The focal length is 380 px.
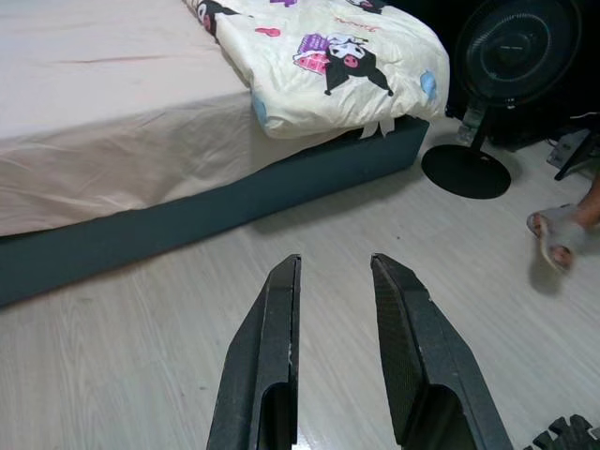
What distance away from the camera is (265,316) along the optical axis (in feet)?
0.266

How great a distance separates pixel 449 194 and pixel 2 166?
45.41 inches

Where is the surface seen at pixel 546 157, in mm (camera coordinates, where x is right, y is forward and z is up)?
(913, 1409, 234)

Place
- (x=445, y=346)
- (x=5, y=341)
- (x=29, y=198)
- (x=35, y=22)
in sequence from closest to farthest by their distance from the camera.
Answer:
1. (x=445, y=346)
2. (x=29, y=198)
3. (x=5, y=341)
4. (x=35, y=22)

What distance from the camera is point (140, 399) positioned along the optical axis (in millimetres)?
738

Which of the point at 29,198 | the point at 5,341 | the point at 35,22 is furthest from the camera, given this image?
the point at 35,22

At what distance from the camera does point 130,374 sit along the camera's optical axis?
77.1cm

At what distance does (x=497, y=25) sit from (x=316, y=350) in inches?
38.89

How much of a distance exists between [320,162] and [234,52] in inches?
13.90

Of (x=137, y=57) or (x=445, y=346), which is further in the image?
(x=137, y=57)

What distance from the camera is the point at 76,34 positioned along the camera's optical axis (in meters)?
0.939

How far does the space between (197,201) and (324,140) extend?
0.362m

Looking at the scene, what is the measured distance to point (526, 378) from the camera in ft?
2.723

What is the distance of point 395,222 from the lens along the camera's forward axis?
1.128 meters

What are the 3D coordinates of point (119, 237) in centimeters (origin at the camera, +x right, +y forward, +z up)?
(-41.7, 87.3, -3.9)

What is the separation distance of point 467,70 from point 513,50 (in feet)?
0.403

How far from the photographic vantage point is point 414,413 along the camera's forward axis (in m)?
0.074

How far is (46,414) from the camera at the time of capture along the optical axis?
2.327 feet

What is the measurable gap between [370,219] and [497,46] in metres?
0.606

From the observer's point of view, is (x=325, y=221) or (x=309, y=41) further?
(x=325, y=221)

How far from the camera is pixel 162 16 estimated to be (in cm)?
108.4

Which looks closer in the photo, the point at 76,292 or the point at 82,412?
the point at 82,412

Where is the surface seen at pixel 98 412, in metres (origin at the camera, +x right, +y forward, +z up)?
(-0.382, 0.717, -0.364)
